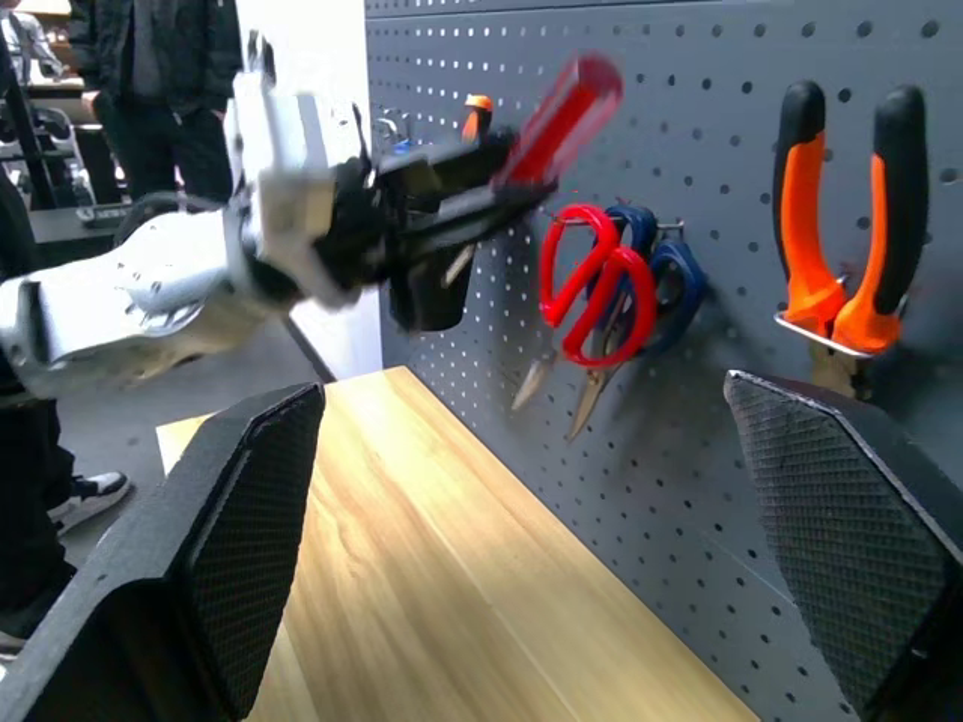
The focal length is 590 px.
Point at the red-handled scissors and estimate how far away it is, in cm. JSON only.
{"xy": [610, 262], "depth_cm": 31.6}
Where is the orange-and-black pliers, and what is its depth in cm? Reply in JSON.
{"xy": [861, 322], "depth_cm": 21.6}
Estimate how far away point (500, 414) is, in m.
0.592
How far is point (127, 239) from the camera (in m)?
0.292
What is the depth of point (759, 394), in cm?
9.4
